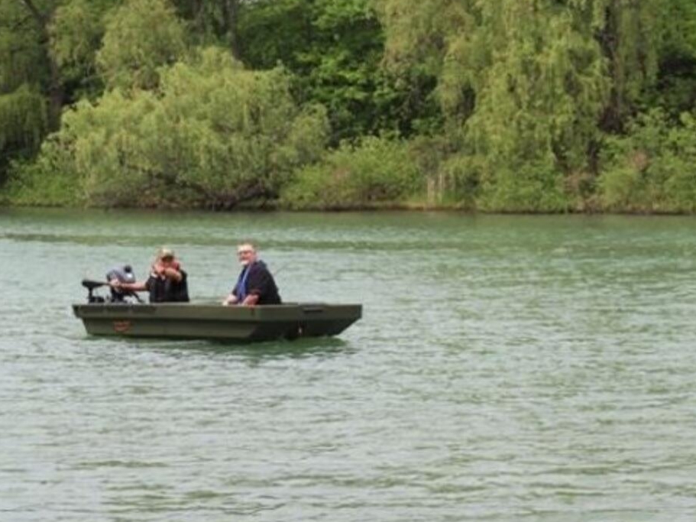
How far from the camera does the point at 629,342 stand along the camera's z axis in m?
26.9

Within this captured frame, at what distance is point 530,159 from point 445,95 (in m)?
4.56

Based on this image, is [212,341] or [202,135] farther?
[202,135]

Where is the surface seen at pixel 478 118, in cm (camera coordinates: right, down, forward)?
(502, -549, 6692)

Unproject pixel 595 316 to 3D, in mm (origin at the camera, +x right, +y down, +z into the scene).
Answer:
(4367, 972, 30719)

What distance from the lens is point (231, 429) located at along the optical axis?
1903 centimetres

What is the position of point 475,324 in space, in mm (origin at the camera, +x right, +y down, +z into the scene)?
(2185, 1087, 29885)

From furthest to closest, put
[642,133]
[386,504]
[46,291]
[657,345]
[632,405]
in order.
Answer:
[642,133] → [46,291] → [657,345] → [632,405] → [386,504]

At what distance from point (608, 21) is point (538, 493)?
54.1 m

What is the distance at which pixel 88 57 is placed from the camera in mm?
79052

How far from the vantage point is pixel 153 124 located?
6822 cm

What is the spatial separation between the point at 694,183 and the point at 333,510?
53.1 m

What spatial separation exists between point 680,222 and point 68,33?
3128 cm

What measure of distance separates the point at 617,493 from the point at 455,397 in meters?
6.14

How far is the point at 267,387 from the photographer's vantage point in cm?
2224

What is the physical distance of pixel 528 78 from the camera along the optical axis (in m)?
65.2

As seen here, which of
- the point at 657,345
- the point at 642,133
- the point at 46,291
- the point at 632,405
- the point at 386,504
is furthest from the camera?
the point at 642,133

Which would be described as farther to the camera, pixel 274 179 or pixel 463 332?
pixel 274 179

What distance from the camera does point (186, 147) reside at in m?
69.1

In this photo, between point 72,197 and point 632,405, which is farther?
point 72,197

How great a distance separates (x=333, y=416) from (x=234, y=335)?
660 cm

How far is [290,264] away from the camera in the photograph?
42.9 meters

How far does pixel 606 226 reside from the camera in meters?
57.5
